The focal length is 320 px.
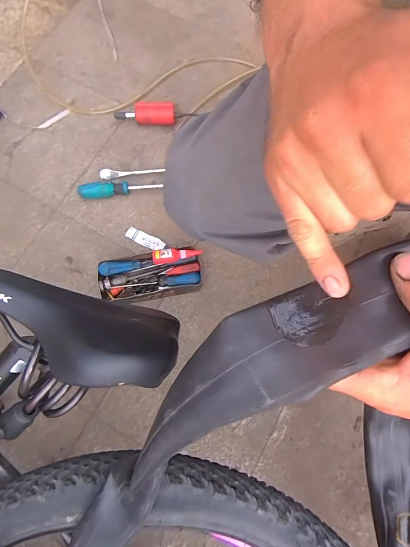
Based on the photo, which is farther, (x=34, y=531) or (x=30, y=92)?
(x=30, y=92)

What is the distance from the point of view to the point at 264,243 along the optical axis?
1.234 ft

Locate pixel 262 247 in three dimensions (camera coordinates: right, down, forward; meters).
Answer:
(0.068, -0.031, 0.376)

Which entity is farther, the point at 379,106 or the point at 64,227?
the point at 64,227

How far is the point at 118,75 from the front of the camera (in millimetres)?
761

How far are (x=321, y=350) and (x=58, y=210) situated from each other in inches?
25.90

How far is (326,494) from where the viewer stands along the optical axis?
555mm

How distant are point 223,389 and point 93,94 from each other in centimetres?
79.2

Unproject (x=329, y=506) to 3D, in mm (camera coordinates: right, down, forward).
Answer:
(215, 404, 549)

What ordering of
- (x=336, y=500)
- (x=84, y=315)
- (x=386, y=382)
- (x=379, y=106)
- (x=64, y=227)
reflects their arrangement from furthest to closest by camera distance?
(x=64, y=227) → (x=336, y=500) → (x=84, y=315) → (x=386, y=382) → (x=379, y=106)

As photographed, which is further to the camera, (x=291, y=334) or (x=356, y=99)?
(x=291, y=334)

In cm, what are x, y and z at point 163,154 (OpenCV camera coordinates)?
(-9.5, -27.0, 72.2)

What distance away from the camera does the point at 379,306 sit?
0.578 ft

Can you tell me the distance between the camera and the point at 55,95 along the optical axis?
0.74m

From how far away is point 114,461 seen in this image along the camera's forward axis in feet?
1.18

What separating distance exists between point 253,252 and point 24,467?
21.91 inches

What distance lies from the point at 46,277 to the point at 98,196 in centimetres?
19.8

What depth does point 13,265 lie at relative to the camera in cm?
62.7

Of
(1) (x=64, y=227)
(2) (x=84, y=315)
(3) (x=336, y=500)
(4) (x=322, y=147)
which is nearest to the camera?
(4) (x=322, y=147)

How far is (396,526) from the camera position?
0.35 meters

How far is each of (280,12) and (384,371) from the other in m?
0.21

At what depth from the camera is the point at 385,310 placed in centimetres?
17.5

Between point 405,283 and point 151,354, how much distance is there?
0.22 metres
